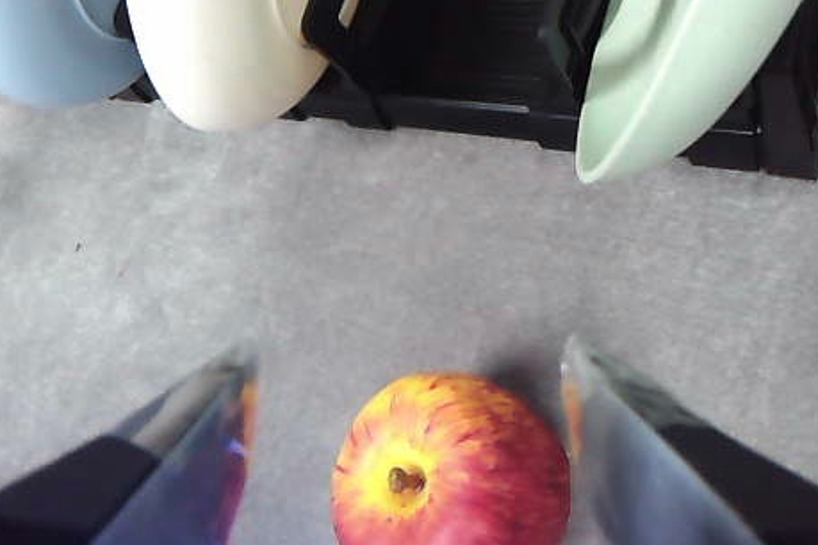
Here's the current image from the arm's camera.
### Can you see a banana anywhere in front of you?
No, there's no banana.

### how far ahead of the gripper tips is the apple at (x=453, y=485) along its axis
7.1 cm.

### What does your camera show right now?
A red and yellow apple sits on a grey surface between two gripper fingers, with blue, cream and pale green dishware in a black rack behind it.

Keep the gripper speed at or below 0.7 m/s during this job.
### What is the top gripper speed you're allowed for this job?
0.7 m/s

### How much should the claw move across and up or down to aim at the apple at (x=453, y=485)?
Right: 1.1 cm and down: 8.6 cm.

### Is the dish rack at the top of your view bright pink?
No, the rack is black.

